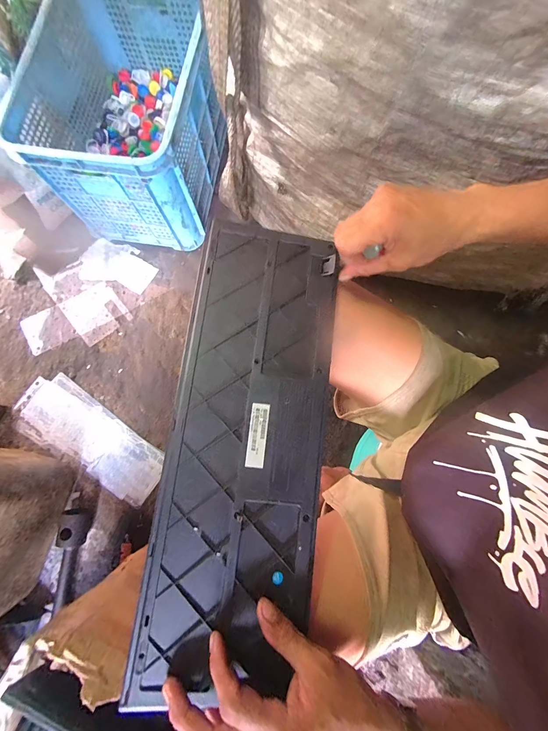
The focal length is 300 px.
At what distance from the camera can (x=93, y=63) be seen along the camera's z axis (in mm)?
779

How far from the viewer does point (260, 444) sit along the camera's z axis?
28.9 centimetres

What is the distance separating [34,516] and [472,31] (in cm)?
95.7

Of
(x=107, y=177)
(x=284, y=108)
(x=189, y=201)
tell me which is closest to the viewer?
(x=284, y=108)

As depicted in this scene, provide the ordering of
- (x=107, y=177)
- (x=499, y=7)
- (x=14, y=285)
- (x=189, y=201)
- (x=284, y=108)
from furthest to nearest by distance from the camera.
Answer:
(x=14, y=285) > (x=189, y=201) > (x=107, y=177) > (x=284, y=108) > (x=499, y=7)

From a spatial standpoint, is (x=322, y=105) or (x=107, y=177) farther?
(x=107, y=177)

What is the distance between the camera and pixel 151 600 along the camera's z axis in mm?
250

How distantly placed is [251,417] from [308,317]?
0.12m

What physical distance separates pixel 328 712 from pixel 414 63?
0.59m

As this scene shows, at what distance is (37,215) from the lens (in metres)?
0.77

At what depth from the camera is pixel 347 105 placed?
1.308ft

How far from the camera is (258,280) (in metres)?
0.32

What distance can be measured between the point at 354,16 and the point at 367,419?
1.638 ft

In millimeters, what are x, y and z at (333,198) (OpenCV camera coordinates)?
(116, -324, 581)

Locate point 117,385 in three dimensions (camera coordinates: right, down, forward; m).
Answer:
(-0.410, 0.051, 0.782)

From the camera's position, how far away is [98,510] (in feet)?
2.33

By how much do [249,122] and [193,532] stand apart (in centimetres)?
69.8

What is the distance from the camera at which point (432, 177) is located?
431 millimetres

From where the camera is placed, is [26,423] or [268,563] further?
[26,423]

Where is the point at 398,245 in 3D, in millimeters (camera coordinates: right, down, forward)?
(114, -110, 275)

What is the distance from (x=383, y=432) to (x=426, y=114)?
440 millimetres

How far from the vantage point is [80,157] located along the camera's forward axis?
0.57 meters
